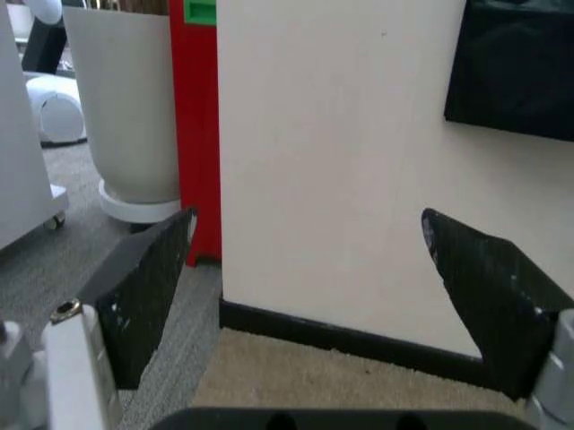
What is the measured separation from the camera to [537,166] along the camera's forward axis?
47.0 cm

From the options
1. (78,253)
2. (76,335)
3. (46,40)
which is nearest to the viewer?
(76,335)

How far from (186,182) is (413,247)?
1.797ft

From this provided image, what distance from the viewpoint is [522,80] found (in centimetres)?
41.1

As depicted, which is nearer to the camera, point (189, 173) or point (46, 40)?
point (189, 173)

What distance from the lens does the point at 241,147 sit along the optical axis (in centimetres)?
55.7

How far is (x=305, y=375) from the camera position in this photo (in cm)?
61.0

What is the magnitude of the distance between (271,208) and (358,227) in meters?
0.174

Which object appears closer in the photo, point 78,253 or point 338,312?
point 338,312

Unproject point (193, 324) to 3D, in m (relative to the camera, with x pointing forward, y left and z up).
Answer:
(0.700, 0.225, -0.192)

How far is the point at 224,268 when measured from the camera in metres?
0.652

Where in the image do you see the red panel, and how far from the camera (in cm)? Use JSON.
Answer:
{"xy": [195, 135], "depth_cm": 70.2}

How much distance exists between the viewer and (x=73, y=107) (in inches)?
58.70

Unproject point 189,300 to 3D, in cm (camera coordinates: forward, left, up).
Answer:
(75.9, 25.3, -16.1)

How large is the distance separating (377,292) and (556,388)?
0.550 metres

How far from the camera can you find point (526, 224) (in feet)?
1.645

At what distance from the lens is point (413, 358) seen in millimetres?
630

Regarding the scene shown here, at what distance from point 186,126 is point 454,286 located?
0.692 meters
